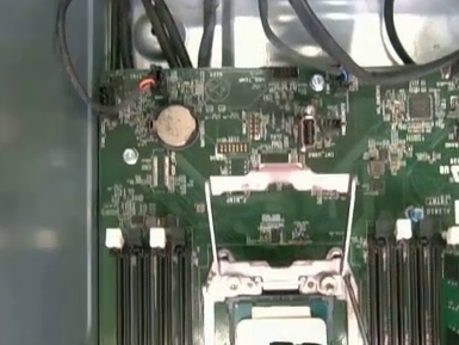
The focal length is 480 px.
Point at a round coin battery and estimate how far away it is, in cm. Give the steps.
Pixel: (173, 123)
Opposite edges: (159, 108), (193, 142)
Span in the image = sqrt((193 - 159)^2 + (142 - 108)^2) = 48 px
True span ≈ 2.4 cm
Distance from the camera = focal length * true span / span in the image = 480 * 2.4 / 48 = 24.0 cm
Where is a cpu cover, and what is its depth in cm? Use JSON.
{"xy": [279, 180], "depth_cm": 23.5}
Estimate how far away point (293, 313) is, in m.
0.227
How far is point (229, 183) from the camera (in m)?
0.232
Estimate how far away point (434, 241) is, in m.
0.229
